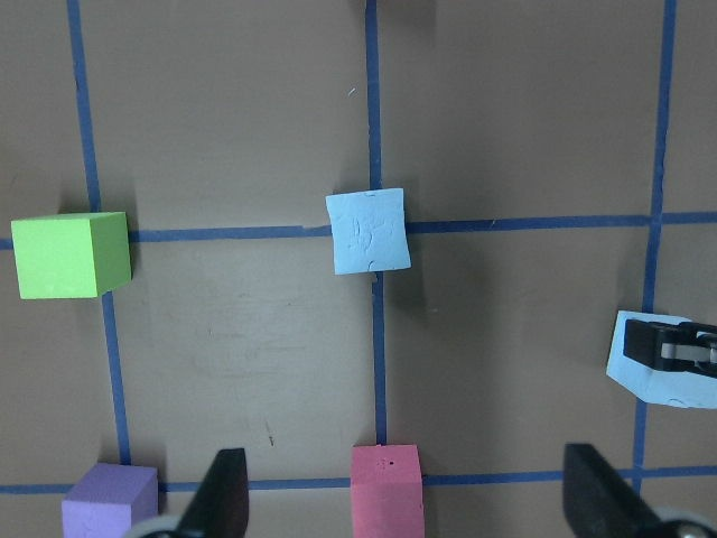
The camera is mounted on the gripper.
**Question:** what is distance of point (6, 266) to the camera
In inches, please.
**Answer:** ~16.5 inches

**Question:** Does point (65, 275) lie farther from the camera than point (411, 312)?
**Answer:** No

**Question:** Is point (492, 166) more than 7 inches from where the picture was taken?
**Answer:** Yes

